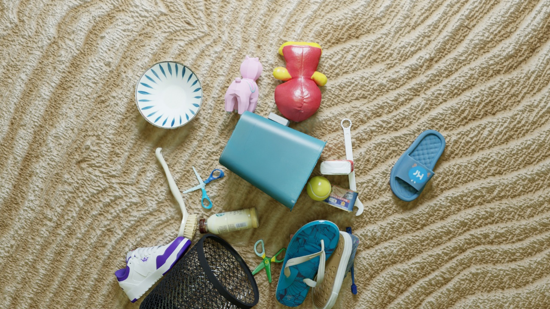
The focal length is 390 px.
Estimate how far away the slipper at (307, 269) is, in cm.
104.3
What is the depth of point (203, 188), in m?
1.095
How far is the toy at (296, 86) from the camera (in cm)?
105.4
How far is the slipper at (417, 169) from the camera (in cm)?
107.6
